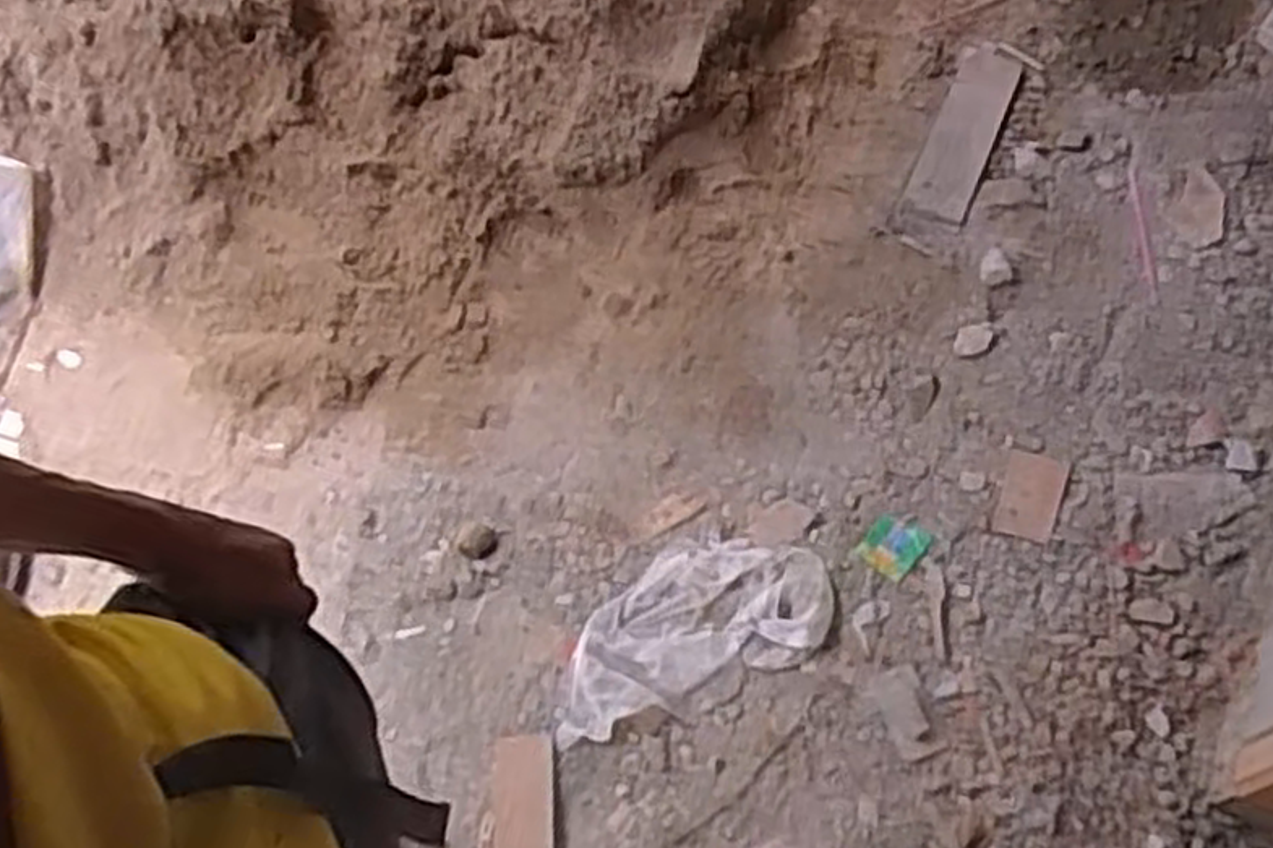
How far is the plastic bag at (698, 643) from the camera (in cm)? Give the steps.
Opposite edges: (563, 686), (832, 580)
Real size: about 37.7 cm
Size in pixels = sqrt((832 - 563)^2 + (686 - 580)^2) = 289 px
Focal length: about 1150 px
Distance = focal length * real size / size in pixels = 1150 * 37.7 / 289 = 150.0 cm
